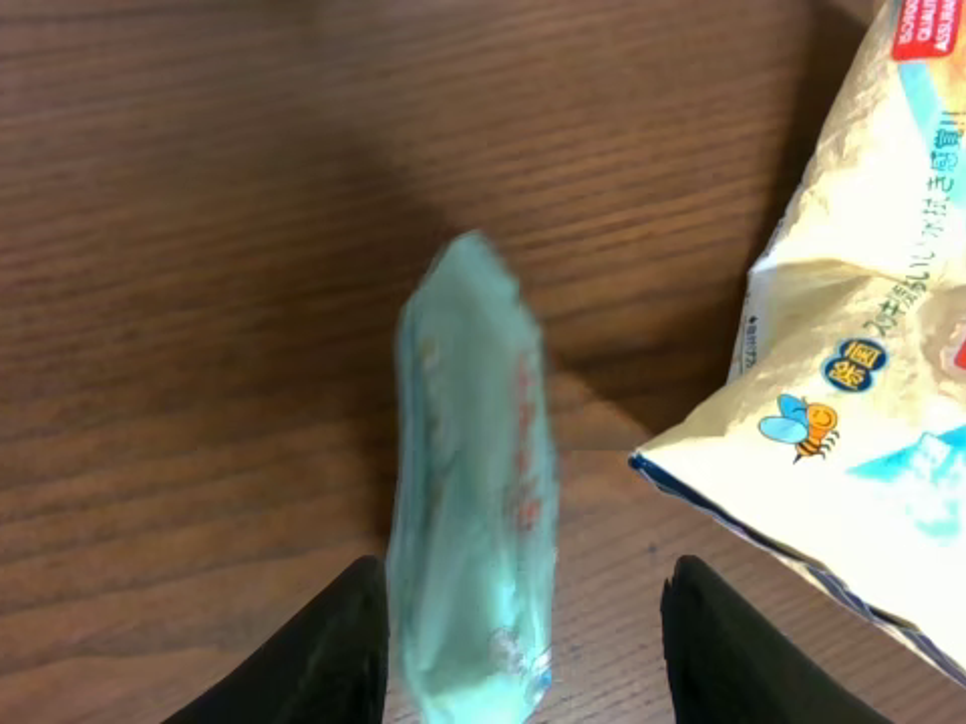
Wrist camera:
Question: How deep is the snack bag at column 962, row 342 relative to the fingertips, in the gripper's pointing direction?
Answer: Approximately 3.3 in.

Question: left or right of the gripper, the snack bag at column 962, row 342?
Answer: Right.

